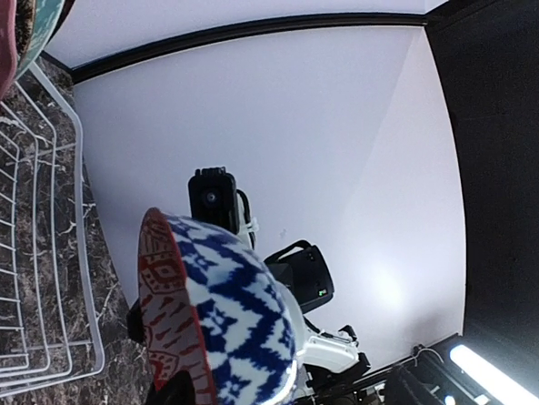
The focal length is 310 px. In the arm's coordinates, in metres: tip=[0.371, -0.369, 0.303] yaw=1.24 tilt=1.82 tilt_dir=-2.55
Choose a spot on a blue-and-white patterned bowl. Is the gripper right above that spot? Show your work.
Blue-and-white patterned bowl: at (216, 318)
Spot straight below the gripper: left of the picture
Error right in the picture ≈ -0.022 m (as if seen from straight overhead; perspective puts the point's pixel right of the landing spot)
Error up in the picture ≈ -0.029 m
Picture right, in the arm's axes = (cos(yaw), sin(yaw)) = (cos(1.24), sin(1.24)) = (0.325, 0.946)
Picture up, in the arm's axes = (-sin(yaw), cos(yaw)) = (-0.946, 0.325)
Move = error right × picture right + error up × picture up = -0.022 × (0.325, 0.946) + (-0.029) × (-0.946, 0.325) = (0.020, -0.030) m
New position = tip + move = (0.371, -0.369) + (0.020, -0.030) = (0.391, -0.399) m
Distance to move = √(0.020² + (-0.030)²) = 0.036 m
Lined up (within 0.02 m)? 0.036 ≥ 0.02, so no
